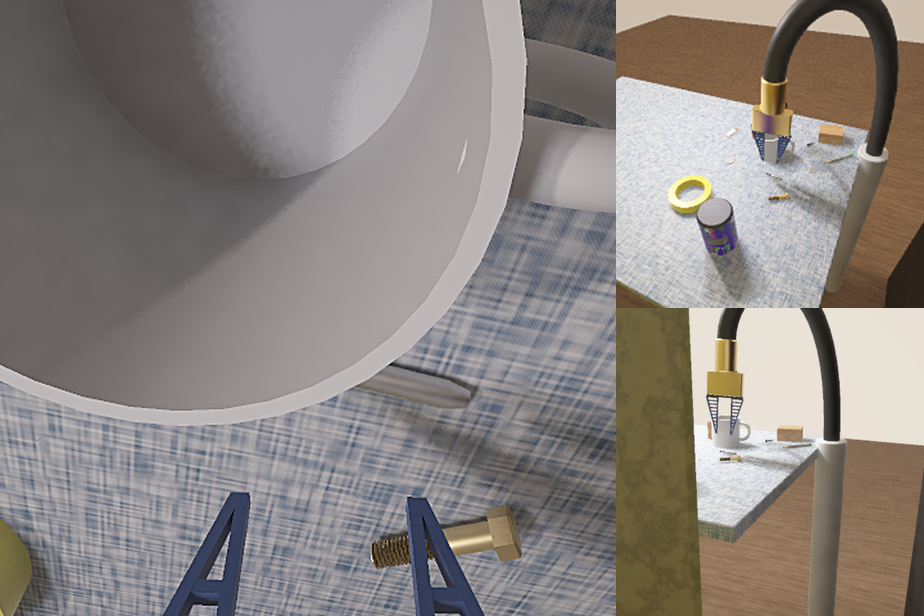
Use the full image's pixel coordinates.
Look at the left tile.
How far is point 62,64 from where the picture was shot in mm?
127

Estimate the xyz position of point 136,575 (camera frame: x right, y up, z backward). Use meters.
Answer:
(-0.075, -0.117, -0.268)

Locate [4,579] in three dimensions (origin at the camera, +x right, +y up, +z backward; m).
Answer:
(-0.122, -0.109, -0.248)

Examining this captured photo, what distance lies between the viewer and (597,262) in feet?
0.516

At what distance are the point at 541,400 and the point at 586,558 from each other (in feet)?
0.286

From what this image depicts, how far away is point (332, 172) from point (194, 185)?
0.032m

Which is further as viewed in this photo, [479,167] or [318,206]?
[318,206]

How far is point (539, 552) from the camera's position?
23.2 centimetres

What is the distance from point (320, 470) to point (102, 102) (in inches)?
5.47

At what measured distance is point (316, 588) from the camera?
26.1cm

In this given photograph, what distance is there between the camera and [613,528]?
22.0cm

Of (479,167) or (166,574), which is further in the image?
(166,574)

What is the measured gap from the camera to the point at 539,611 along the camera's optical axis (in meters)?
0.256

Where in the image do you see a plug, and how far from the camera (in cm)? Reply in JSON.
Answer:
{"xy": [417, 388], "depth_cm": 17.8}

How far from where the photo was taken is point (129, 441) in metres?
0.215

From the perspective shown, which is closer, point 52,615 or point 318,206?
point 318,206

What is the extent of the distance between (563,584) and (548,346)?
12.5cm

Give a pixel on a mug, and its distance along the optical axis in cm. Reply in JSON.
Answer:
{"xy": [244, 185], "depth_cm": 14.5}

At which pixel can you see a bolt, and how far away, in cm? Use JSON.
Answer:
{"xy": [459, 540], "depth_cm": 21.4}

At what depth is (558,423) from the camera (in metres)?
0.192
